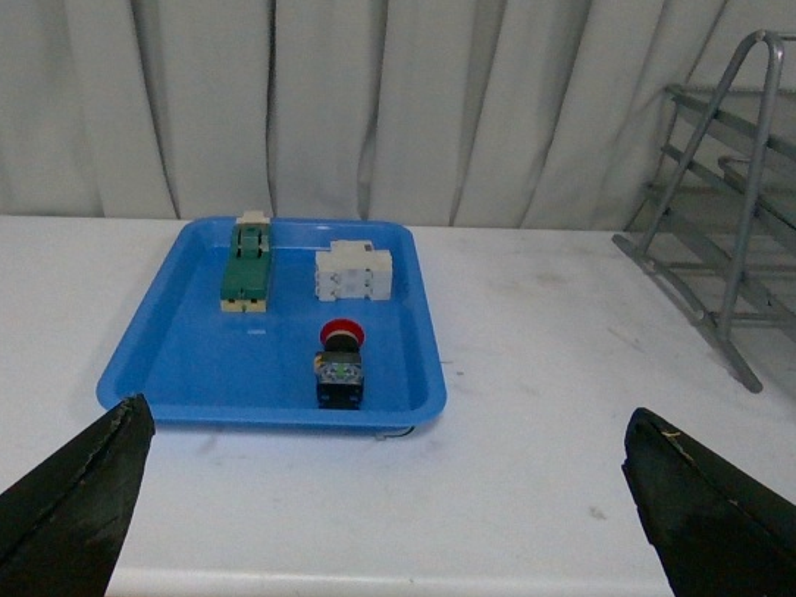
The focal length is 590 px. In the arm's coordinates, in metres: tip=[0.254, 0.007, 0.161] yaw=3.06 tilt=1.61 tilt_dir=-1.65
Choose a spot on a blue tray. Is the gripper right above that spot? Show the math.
Blue tray: pixel (185, 344)
Spot straight below the gripper: below the image
Gap right in the image: about -0.127 m
Gap up in the image: about 0.358 m
Image right, in the arm's axes = (cos(yaw), sin(yaw)) = (cos(3.06), sin(3.06)) = (-0.997, 0.082)
Image up, in the arm's axes = (-sin(yaw), cos(yaw)) = (-0.082, -0.997)
Move = gap right * image right + gap up * image up = -0.127 * (-0.997, 0.082) + 0.358 * (-0.082, -0.997) = (0.097, -0.367) m
New position = tip + move = (0.254, 0.007) + (0.097, -0.367) = (0.351, -0.360) m
Length of the move = sqrt(0.097^2 + (-0.367)^2) = 0.380 m
Lined up (within 0.02 m)? 0.380 >= 0.02, so no
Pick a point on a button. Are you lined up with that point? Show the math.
Button: pixel (339, 360)
Spot straight below the gripper: below the image
Gap right in the image: about 0.009 m
Gap up in the image: about 0.297 m
Image right, in the arm's axes = (cos(yaw), sin(yaw)) = (cos(3.06), sin(3.06)) = (-0.997, 0.082)
Image up, in the arm's axes = (-sin(yaw), cos(yaw)) = (-0.082, -0.997)
Move = gap right * image right + gap up * image up = 0.009 * (-0.997, 0.082) + 0.297 * (-0.082, -0.997) = (-0.033, -0.295) m
New position = tip + move = (0.254, 0.007) + (-0.033, -0.295) = (0.221, -0.288) m
Length of the move = sqrt((-0.033)^2 + (-0.295)^2) = 0.297 m
Lined up (within 0.02 m)? 0.297 >= 0.02, so no
